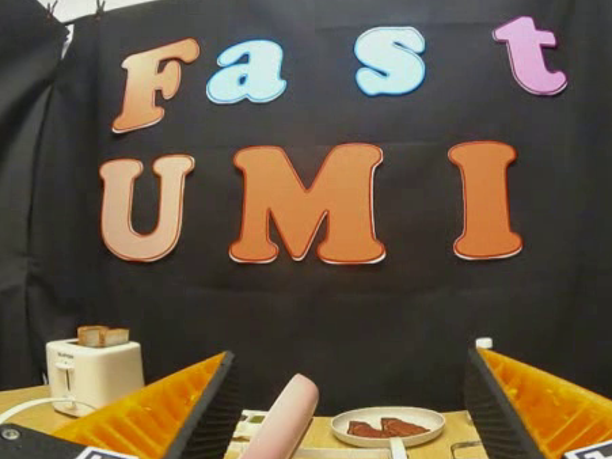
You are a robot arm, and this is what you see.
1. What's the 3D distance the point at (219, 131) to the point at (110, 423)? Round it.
roughly 1.05 m
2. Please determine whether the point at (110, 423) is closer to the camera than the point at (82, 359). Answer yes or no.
Yes.
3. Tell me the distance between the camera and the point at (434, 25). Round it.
It's about 1.06 m away.
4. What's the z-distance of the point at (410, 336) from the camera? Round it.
It's 0.87 m away.
